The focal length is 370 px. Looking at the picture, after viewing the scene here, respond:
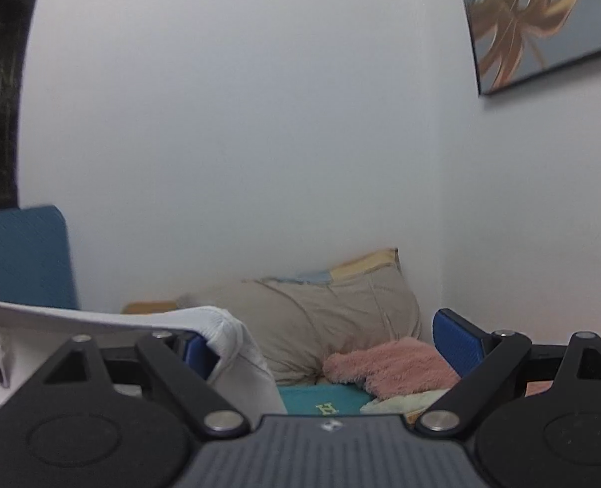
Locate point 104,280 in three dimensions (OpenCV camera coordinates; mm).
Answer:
(-669, 129, 1134)

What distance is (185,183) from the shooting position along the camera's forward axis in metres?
1.12

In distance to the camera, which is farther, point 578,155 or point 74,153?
point 74,153

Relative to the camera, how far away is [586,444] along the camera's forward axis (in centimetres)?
4.1

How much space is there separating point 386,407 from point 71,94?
1333 mm

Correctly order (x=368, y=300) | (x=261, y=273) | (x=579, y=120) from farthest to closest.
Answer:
(x=261, y=273) > (x=368, y=300) > (x=579, y=120)

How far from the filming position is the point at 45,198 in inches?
42.65

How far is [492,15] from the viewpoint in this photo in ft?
2.45

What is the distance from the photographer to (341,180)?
3.843 feet

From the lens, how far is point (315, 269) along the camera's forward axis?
1.19 metres

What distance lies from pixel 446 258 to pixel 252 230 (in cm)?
66.8

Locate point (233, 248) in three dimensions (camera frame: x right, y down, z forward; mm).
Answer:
(-211, 16, 1157)

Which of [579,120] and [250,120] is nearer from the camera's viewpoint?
[579,120]

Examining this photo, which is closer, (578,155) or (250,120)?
(578,155)

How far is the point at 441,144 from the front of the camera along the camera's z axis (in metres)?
1.19

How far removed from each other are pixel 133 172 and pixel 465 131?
3.477 feet

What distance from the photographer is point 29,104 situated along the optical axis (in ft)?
3.37

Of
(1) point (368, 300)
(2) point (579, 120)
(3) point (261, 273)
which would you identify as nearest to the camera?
(2) point (579, 120)

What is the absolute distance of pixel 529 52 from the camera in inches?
25.57

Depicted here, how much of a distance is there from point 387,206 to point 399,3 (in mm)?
766

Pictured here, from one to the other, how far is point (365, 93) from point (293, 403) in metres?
0.96

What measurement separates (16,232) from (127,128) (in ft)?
1.85

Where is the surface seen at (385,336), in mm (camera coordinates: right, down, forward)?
(234, 262, 1001)
